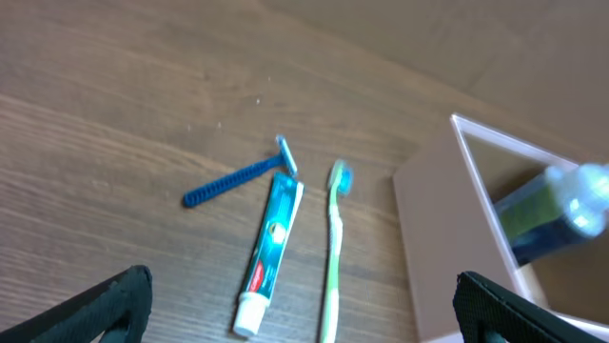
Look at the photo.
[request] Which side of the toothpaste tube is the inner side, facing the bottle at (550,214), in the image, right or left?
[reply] right
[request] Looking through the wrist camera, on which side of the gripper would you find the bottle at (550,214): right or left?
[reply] right
